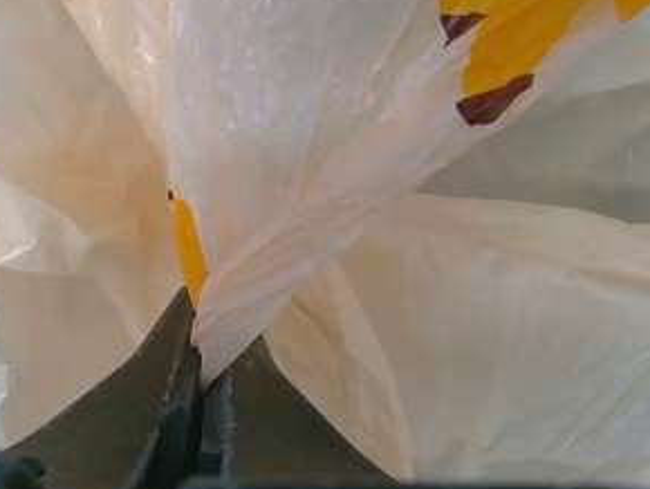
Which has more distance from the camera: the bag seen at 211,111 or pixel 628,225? Pixel 628,225.
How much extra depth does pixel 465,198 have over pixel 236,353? It's 0.105 meters farther away.
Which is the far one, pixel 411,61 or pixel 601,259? It's pixel 601,259.
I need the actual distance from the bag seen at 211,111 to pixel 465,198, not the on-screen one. ~0.106 meters
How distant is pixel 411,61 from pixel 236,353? The distance is about 0.047 meters.
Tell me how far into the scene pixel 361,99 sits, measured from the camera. Maybe 0.125 meters.
